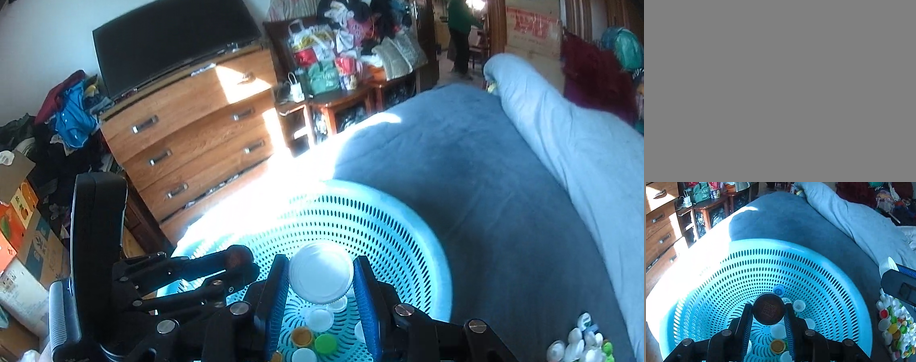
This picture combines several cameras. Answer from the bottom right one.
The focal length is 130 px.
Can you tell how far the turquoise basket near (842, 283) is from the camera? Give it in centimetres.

It's roughly 23.4 centimetres from the lens.

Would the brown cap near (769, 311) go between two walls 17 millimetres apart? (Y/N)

N

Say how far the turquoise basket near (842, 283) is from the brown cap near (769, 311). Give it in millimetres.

Looks like 197 millimetres.

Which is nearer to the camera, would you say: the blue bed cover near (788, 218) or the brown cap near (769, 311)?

The brown cap is closest.

